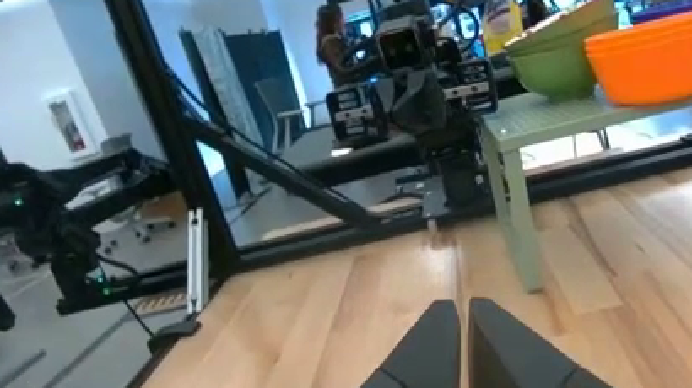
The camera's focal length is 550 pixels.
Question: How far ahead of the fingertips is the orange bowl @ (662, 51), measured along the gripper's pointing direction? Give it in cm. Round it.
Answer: Looks like 36 cm.

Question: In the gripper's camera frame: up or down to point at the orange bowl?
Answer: Up, in its own frame.

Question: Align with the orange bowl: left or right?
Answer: For the orange bowl, it's right.

